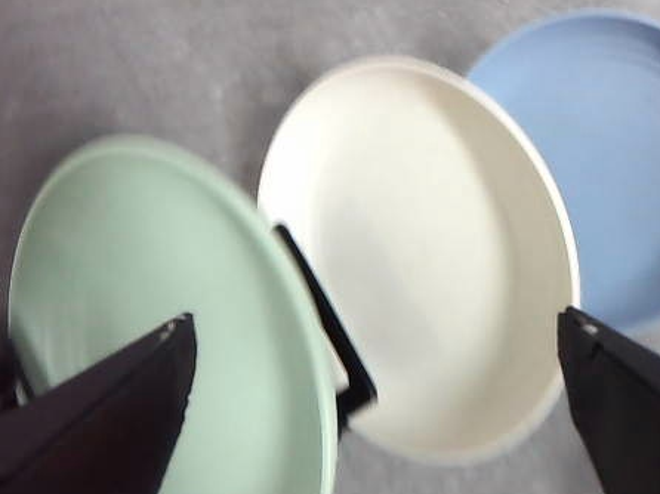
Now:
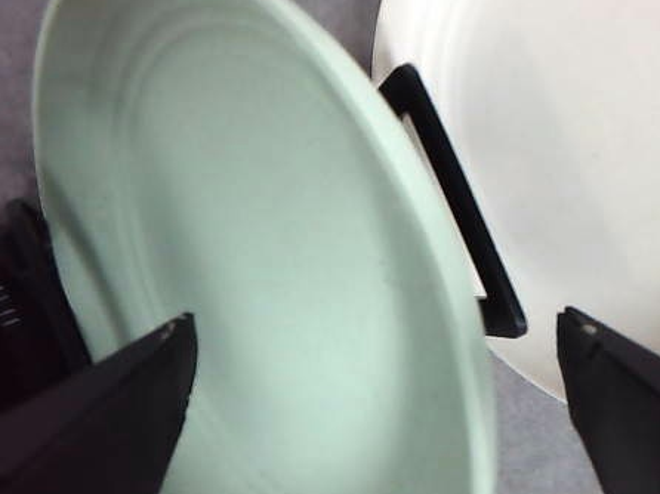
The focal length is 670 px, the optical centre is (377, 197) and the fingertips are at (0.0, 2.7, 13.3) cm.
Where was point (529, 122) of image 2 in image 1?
[366, 255]
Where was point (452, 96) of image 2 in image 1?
[314, 247]
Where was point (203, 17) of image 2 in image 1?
[151, 193]
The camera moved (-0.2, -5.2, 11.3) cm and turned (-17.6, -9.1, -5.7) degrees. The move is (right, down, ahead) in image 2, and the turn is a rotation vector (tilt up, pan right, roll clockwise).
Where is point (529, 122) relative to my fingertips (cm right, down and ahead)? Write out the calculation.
Match in image 1: (366, 255)
Lens distortion: small
Without the rotation = (366, 255) rotated by (17.6, 9.1, 5.7) degrees = (479, 50)
Disparity in y = 50 - 122 = -72 px
Pixels from centre = 50 - 197 = -147 px
Depth = (focal length * move down - pixels from centre * move ahead) / disparity = (670 * (-5.2) - (-147) * 11.3) / (-72) = (-3484 - (-1661.1)) / (-72) = -1822.9 / (-72) = 25.3 cm
Right of the camera = (x - centre x) * depth / focal length = (529 - 377) * 25.3 / 670 = 5.7 cm
Down from the camera = (y - centre y) * depth / focal length = (122 - 197) * 25.3 / 670 = -2.8 cm
Offset = (right, down, depth) - fingertips = (5.7, -2.8, 25.3) - (0.0, 2.7, 13.3) = (5.7, -5.5, 12.0) cm
Between the fingers? no
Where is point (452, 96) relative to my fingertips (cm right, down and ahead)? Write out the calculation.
Match in image 1: (314, 247)
Lens distortion: small
Without the rotation = (314, 247) rotated by (17.6, 9.1, 5.7) degrees = (427, 37)
Disparity in y = 37 - 96 = -59 px
Pixels from centre = 37 - 197 = -160 px
Depth = (focal length * move down - pixels from centre * move ahead) / disparity = (670 * (-5.2) - (-160) * 11.3) / (-59) = (-3484 - (-1808)) / (-59) = -1676 / (-59) = 28.4 cm
Right of the camera = (x - centre x) * depth / focal length = (452 - 377) * 28.4 / 670 = 3.2 cm
Down from the camera = (y - centre y) * depth / focal length = (96 - 197) * 28.4 / 670 = -4.3 cm
Offset = (right, down, depth) - fingertips = (3.2, -4.3, 28.4) - (0.0, 2.7, 13.3) = (3.2, -7.0, 15.1) cm
Between the fingers? no
